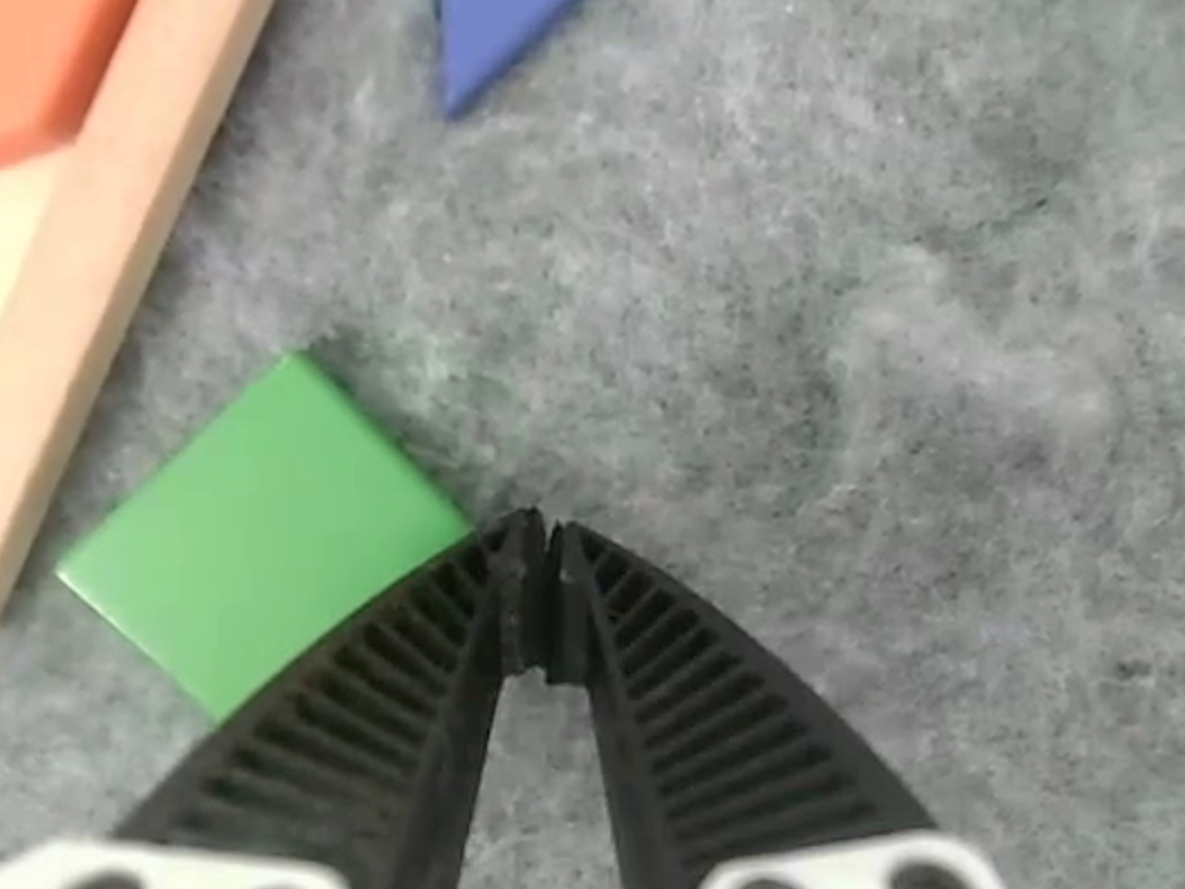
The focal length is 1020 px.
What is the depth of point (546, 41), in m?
0.124
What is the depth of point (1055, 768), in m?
0.137
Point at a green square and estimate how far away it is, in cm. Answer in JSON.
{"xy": [256, 555], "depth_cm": 11.2}
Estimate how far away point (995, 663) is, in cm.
13.5
